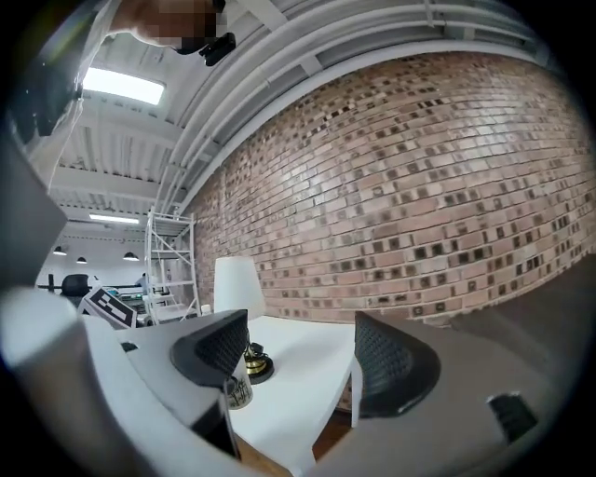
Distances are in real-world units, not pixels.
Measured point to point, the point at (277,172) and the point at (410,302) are 106.0 centimeters apart.
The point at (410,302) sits 47.5 centimeters from the camera.
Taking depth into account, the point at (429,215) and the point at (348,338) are 60.7 centimeters apart.
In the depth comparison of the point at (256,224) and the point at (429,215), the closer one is the point at (429,215).
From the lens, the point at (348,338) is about 48.8 centimeters away.
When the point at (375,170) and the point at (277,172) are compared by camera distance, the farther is the point at (277,172).
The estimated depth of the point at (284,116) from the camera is 92.8 centimeters.
